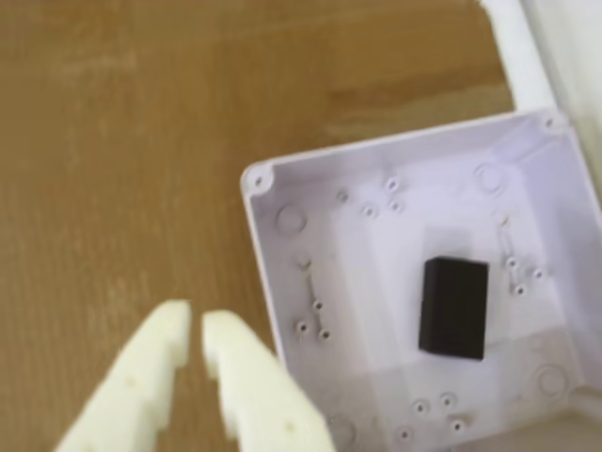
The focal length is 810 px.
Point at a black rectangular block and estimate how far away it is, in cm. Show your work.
Position in the image: (454, 291)
Edges: (450, 355), (458, 259)
Size in the image = sqrt((458 - 450)^2 + (355 - 259)^2) = 96 px
Real size ≈ 3.4 cm
Distance from the camera = focal length * real size / size in the image = 810 * 3.4 / 96 = 28.7 cm
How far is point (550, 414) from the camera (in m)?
0.287
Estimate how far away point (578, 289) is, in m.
0.290
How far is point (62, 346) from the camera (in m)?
0.291
